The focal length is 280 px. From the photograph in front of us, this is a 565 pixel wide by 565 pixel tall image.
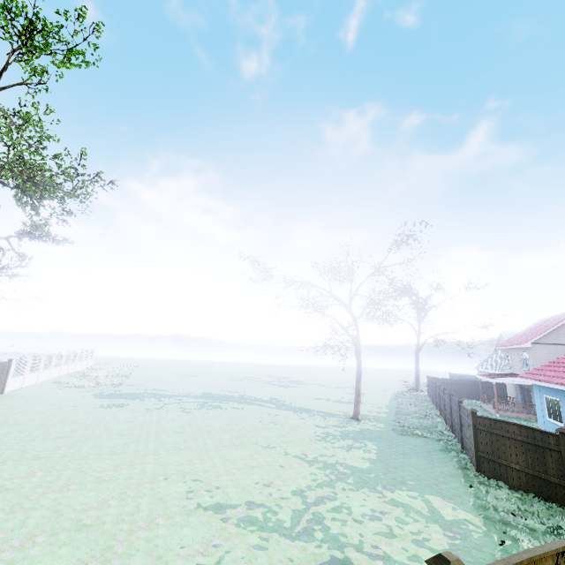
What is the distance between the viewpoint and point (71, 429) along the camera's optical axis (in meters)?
14.2

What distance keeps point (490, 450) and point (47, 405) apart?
2495 centimetres

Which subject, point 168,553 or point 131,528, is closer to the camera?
point 168,553

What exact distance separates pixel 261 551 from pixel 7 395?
81.1 ft

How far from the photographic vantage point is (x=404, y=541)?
7.18 meters

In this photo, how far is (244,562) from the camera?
6133 millimetres

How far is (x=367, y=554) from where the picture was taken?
662 centimetres

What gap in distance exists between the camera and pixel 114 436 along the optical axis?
44.4 ft

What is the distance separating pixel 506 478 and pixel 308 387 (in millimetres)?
28490

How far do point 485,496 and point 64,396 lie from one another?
88.5 ft

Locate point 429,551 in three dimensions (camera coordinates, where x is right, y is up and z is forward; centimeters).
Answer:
(358, -654, 688)

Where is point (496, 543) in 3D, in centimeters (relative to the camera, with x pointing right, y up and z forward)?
(543, -662, 717)

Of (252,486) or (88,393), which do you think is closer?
(252,486)

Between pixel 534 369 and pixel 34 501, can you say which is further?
pixel 534 369

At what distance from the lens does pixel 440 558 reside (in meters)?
2.90

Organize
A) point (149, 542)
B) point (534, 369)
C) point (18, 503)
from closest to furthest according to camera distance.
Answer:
1. point (149, 542)
2. point (18, 503)
3. point (534, 369)

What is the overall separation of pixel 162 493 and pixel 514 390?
34586mm

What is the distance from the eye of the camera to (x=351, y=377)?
195ft

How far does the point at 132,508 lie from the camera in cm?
783

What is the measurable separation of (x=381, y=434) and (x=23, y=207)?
128ft

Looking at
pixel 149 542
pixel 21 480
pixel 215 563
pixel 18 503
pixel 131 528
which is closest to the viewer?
pixel 215 563

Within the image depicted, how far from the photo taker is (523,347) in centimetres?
2589

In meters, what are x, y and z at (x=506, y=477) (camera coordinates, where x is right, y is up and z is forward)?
(8.46, -7.36, 10.68)
